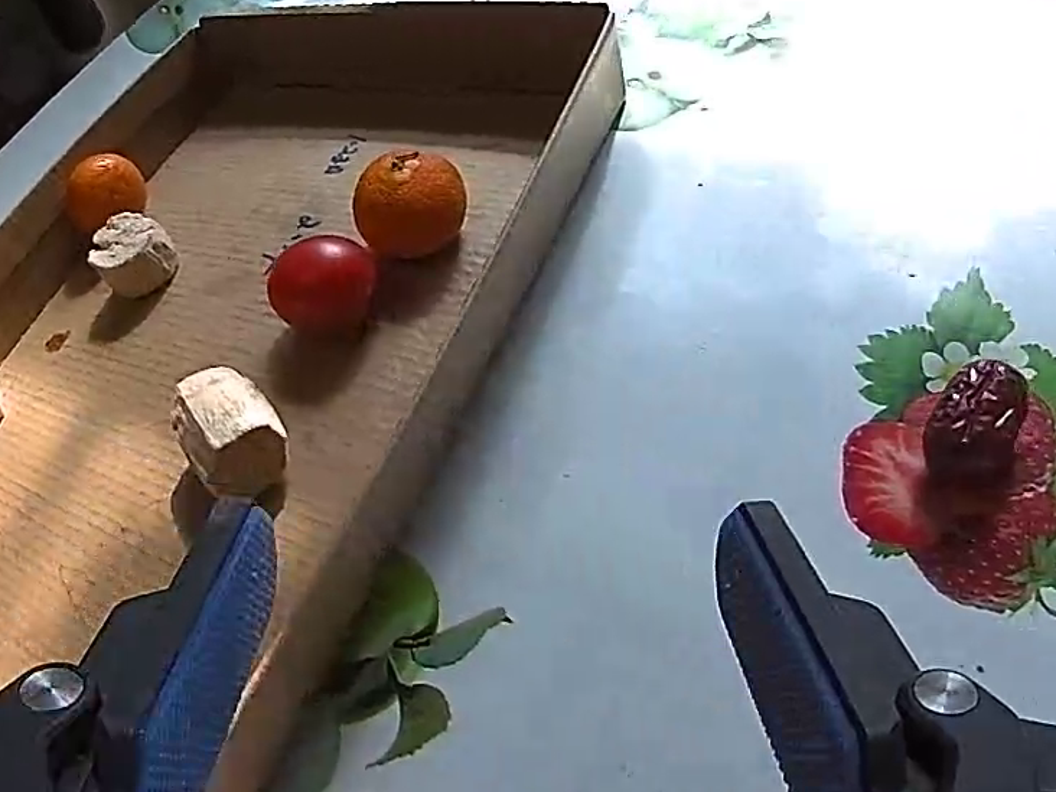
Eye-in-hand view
[request] To make the red date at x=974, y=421's bounding box enclose the red tomato at x=325, y=279 as well, do you extend it on the right or left side? Format: JSON
[reply] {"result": "left"}
[request] If something were placed exactly halfway between the red tomato at x=325, y=279 and the red date, would it appear to the right of the red tomato at x=325, y=279? Format: JSON
[reply] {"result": "yes"}
[request] Starting a slow downward pan at the top of the picture, which would a viewer see before the other: the red tomato at x=325, y=279 or the red date? Format: JSON
[reply] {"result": "the red tomato"}
